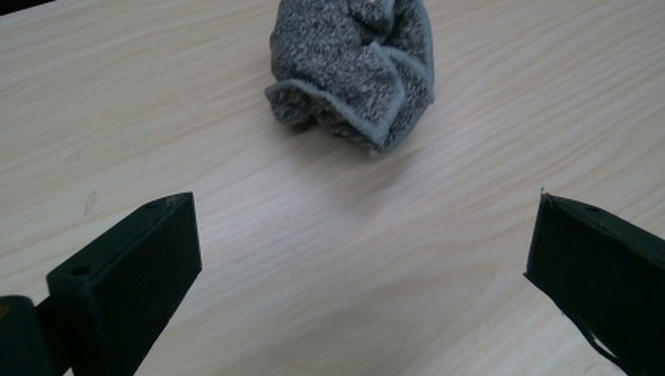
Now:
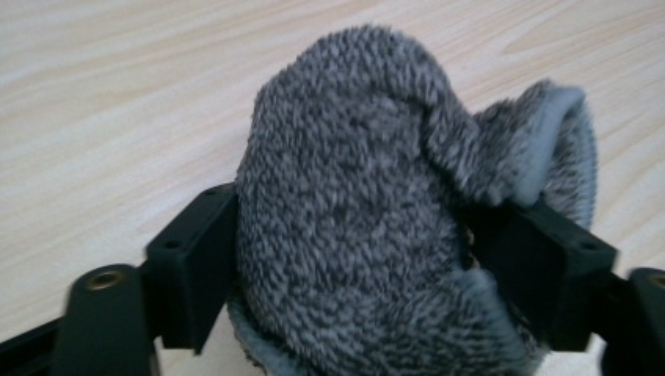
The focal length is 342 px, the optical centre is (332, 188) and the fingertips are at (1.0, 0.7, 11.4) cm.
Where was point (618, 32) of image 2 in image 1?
out of view
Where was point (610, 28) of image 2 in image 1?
out of view
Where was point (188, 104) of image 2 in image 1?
[237, 44]
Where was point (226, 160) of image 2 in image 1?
[260, 68]
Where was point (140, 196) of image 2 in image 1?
[212, 86]
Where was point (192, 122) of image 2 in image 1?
[240, 52]
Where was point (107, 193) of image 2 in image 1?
[194, 85]
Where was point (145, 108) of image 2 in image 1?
[212, 47]
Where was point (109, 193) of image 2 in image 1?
[194, 85]
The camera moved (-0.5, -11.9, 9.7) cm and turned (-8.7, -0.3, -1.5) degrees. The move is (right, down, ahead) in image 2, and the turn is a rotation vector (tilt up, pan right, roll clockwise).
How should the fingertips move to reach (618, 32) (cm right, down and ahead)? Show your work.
Match in image 1: out of view, so can't triangulate
Depth by eye ≈ 16.5 cm
Right of the camera ≈ 14.0 cm
Down from the camera ≈ -7.6 cm
Offset = (right, down, depth) − fingertips = (14.0, -7.6, 16.5) − (1.0, 0.7, 11.4) = (13.0, -8.3, 5.1) cm
Between the fingers? no
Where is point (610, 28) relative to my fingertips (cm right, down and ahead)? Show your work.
Match in image 1: out of view, so can't triangulate
Depth by eye ≈ 16.5 cm
Right of the camera ≈ 13.6 cm
Down from the camera ≈ -7.8 cm
Offset = (right, down, depth) − fingertips = (13.6, -7.8, 16.5) − (1.0, 0.7, 11.4) = (12.6, -8.5, 5.1) cm
Between the fingers? no
